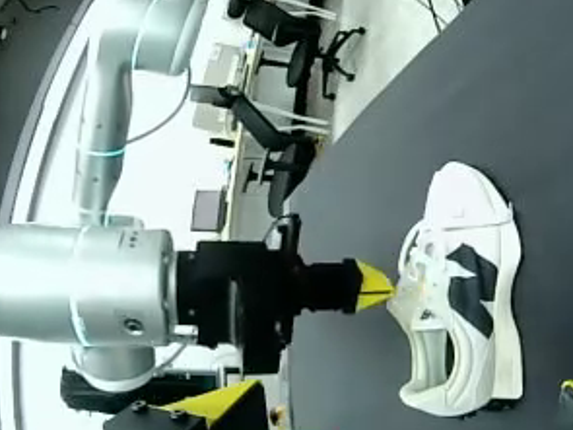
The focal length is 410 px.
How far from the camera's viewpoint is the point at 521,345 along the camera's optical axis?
36.0 cm

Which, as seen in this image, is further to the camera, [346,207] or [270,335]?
[346,207]

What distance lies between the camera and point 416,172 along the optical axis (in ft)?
2.012

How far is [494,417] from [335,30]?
4041mm

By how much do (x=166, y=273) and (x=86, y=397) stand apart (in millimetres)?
2306

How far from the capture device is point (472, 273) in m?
0.378

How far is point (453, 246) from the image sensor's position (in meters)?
0.401

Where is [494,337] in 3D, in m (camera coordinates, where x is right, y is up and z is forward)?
(0.201, -0.123, 0.355)

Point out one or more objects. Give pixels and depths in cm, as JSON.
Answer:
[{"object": "sneaker", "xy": [467, 314], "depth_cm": 36.0}]

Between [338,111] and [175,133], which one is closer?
[338,111]

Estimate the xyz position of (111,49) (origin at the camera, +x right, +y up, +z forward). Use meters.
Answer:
(-0.289, 0.249, 0.566)

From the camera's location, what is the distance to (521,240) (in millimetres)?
383

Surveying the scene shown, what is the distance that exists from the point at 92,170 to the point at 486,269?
54.1 centimetres

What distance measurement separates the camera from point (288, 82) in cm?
331.1

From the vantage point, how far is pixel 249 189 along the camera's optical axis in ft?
11.924

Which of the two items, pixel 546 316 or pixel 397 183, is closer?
pixel 546 316

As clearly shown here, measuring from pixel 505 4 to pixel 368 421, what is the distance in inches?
27.97

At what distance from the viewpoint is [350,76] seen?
3057 millimetres
